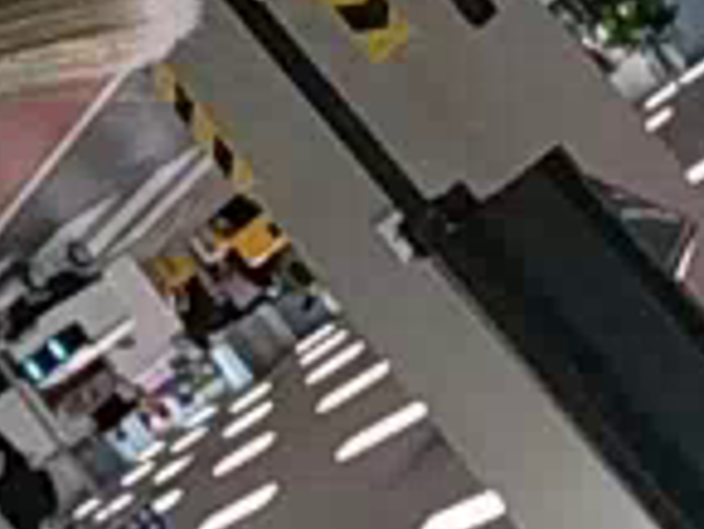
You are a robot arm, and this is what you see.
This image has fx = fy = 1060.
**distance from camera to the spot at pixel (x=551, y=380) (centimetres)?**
Depth: 181.1 cm.

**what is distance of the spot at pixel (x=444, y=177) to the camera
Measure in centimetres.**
266.6 cm from the camera.

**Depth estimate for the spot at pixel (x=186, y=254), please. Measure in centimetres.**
999.3 cm or so.

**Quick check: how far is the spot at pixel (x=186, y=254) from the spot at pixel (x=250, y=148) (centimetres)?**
approx 722.7 cm

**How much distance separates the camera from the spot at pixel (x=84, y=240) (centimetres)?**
Maybe 722.0 cm.

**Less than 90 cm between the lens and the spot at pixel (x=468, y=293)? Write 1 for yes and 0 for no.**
0

